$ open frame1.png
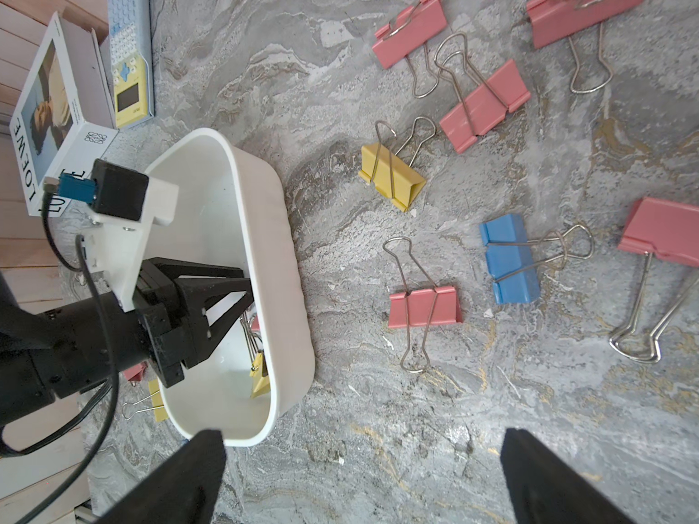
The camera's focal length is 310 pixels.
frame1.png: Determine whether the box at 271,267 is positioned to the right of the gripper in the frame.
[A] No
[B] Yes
A
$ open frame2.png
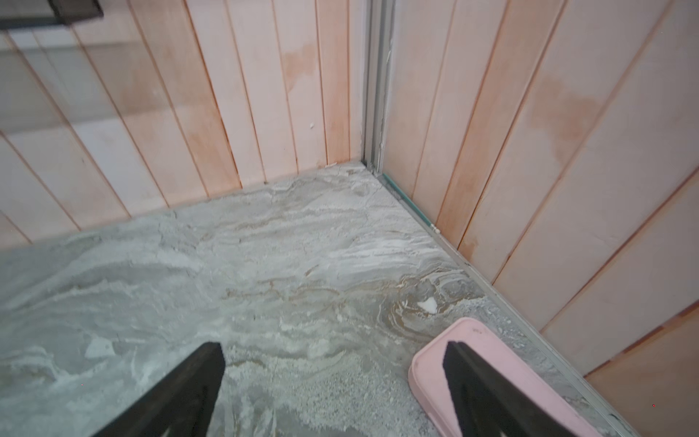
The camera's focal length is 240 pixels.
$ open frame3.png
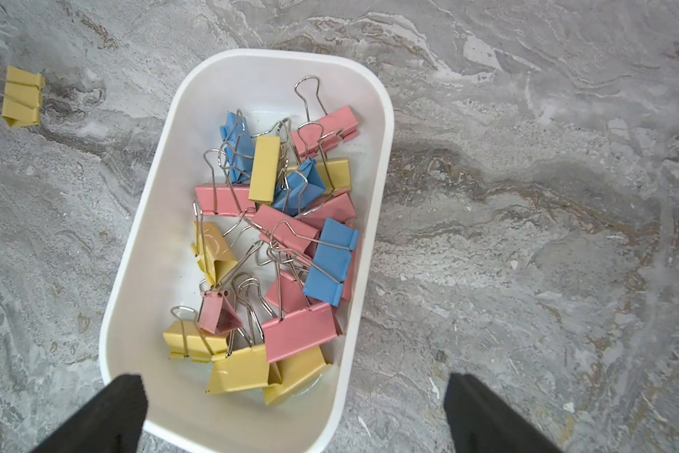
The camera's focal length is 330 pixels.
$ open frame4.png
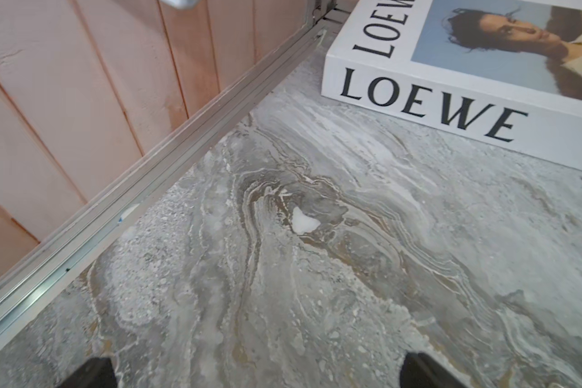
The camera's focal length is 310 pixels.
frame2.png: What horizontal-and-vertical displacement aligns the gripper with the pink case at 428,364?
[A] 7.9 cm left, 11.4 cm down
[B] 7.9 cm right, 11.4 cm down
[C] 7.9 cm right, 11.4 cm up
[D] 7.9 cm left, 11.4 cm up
B
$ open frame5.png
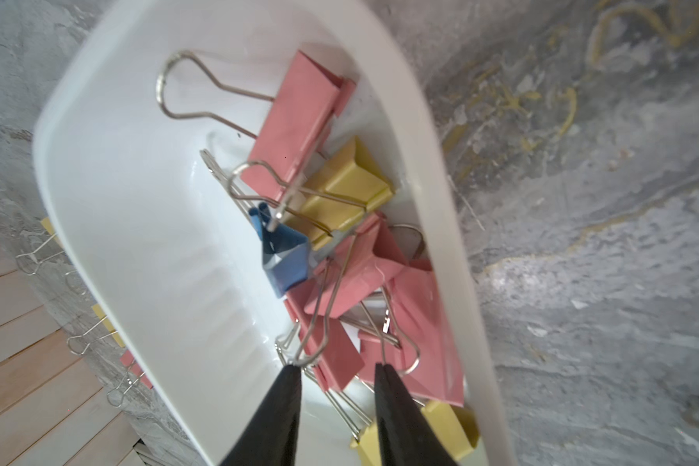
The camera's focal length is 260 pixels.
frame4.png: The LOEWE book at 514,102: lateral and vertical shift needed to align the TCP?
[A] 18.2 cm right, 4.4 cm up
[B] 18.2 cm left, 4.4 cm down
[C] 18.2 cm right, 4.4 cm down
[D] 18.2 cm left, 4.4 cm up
A
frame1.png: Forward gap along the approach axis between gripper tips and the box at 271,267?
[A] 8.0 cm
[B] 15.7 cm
B
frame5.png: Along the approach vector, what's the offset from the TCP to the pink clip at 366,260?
2.9 cm
